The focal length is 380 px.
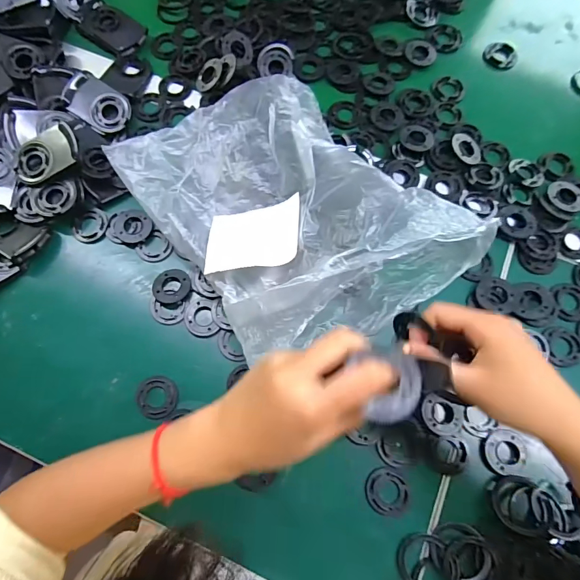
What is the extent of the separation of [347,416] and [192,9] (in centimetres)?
61.3

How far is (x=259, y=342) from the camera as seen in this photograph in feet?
1.03

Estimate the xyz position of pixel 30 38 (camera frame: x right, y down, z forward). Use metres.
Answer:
(-0.349, -0.337, 0.484)

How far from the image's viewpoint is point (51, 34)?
1.647 feet

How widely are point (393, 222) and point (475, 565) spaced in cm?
32.9

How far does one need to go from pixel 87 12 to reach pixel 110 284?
40.4 cm

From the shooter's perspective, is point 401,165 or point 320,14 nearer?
point 401,165

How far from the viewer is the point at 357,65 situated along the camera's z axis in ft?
1.80

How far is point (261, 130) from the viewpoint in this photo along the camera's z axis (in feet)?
1.38

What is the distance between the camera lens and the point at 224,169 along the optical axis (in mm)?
414

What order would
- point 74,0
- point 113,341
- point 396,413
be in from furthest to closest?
1. point 74,0
2. point 113,341
3. point 396,413

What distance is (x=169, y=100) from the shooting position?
0.51 metres

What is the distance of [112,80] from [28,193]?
0.632 ft

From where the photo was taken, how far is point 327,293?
32.1cm

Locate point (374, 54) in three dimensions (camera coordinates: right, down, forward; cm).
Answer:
(11.3, -32.7, 56.1)

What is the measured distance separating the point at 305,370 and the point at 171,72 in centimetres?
48.3

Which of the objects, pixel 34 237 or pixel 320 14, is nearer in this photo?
pixel 34 237

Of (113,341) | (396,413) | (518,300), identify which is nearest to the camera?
(396,413)

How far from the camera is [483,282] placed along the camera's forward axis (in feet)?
1.53

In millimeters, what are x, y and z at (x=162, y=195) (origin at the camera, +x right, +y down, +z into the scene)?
(-142, -103, 407)

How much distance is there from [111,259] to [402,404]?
360 millimetres

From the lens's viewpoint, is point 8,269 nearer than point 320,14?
Yes

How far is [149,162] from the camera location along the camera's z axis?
405 millimetres
